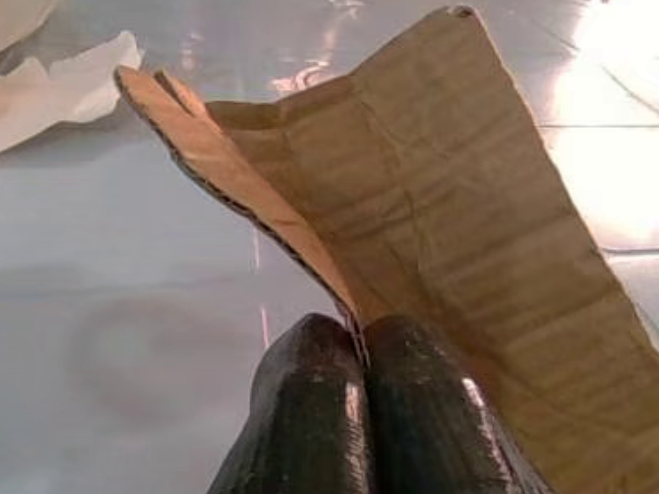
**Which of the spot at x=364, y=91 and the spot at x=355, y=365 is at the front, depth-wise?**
The spot at x=355, y=365

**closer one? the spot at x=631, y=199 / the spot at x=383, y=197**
The spot at x=383, y=197

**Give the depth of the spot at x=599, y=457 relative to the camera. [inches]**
4.9 in

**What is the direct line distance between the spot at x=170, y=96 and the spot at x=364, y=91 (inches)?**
1.6 in

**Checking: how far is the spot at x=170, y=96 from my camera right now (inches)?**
5.3 in

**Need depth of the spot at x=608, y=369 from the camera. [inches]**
5.0 in

